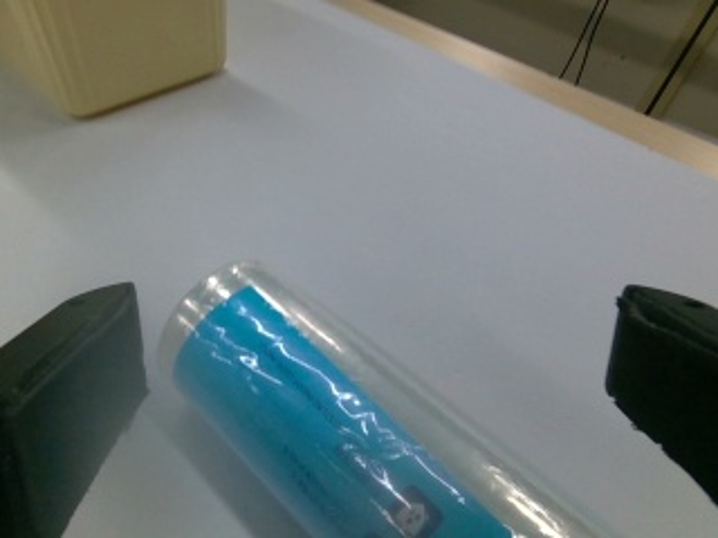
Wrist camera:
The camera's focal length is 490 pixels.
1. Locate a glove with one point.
can't see any glove
2. Find the roll. Give the pixel, then the depth in centimetres.
339,413, 14.0 cm
3. Between point 647,61 and point 155,77, how far is it? [centimetres] Digits only.
138.5
4. Estimate how far from the lens point 378,285 is. [centimetres] Digits only.
24.7
